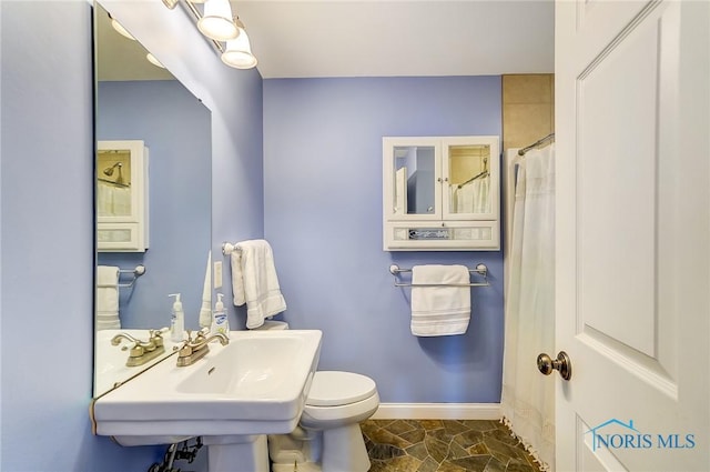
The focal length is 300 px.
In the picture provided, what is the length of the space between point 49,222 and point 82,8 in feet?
1.79

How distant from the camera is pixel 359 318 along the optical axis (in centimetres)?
209

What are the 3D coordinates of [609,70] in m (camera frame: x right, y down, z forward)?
(0.50, -0.32, 0.59)

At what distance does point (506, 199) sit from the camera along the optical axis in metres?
1.99

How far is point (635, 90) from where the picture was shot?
1.72 feet

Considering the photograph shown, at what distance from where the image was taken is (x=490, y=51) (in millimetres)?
1798

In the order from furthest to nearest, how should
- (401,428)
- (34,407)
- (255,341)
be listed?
(401,428) > (255,341) > (34,407)

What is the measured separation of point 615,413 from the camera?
567 mm

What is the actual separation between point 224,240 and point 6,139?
3.25 ft

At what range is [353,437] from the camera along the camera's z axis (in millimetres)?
1530

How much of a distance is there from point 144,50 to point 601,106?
127 centimetres

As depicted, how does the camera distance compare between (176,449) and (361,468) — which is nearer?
(176,449)

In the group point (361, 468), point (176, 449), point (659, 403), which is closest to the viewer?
point (659, 403)

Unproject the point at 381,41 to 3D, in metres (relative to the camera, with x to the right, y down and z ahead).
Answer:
(0.15, -1.09, 1.70)

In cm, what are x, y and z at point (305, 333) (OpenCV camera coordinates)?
(-22, 43, 133)

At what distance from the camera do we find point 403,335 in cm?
208

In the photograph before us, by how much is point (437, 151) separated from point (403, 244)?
0.65 m

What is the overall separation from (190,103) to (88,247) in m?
0.73

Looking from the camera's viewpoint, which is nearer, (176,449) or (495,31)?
(176,449)

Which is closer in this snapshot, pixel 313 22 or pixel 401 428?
pixel 313 22

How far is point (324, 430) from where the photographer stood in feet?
5.01

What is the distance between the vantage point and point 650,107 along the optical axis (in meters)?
0.49

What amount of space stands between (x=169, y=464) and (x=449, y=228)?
5.76 feet
